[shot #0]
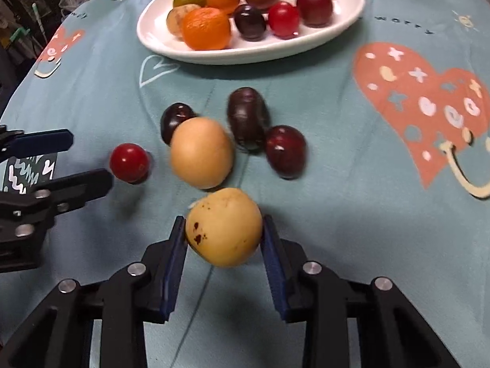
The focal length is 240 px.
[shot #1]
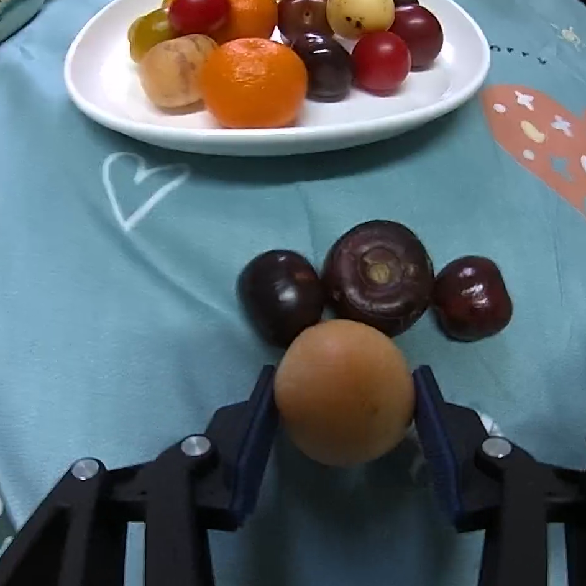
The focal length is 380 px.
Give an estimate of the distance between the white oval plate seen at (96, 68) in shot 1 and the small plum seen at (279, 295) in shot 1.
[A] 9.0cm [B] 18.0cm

[B]

